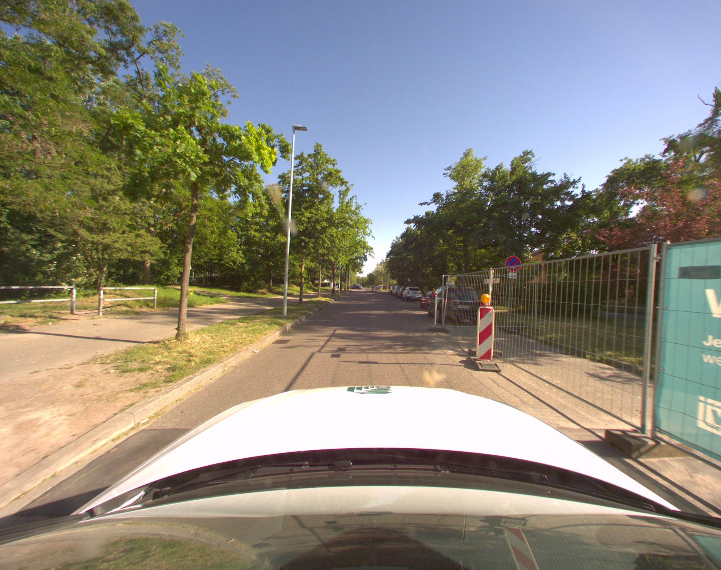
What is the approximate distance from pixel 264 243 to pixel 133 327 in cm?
2480

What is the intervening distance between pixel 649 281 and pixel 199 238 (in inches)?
1182

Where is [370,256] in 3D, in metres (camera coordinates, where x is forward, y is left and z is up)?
(36.20, -0.69, 3.61)

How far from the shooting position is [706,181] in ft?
20.6

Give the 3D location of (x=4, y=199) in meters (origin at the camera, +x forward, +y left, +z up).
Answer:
(7.90, 10.57, 2.43)

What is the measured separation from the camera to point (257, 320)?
1019 centimetres

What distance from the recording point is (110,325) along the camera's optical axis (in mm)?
8040

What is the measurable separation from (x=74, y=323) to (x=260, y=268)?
2029 cm

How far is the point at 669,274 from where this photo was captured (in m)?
2.56

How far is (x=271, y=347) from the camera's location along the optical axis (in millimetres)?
6957

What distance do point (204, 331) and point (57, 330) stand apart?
3.47 metres

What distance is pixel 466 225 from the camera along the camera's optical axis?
19106 millimetres

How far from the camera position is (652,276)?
8.89 feet

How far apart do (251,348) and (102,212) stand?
1171 cm

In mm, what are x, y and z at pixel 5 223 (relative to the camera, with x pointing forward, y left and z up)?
(13033, 17405, 2875)

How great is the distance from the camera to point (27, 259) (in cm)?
1344

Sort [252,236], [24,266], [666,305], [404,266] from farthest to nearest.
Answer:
[404,266], [252,236], [24,266], [666,305]

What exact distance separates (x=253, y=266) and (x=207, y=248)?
4.44m

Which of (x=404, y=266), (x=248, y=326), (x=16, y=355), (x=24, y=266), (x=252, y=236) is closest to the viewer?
(x=16, y=355)

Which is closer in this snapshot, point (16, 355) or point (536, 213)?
point (16, 355)

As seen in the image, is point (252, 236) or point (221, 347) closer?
point (221, 347)

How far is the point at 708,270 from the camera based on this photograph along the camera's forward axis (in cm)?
227

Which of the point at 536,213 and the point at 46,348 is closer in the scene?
the point at 46,348
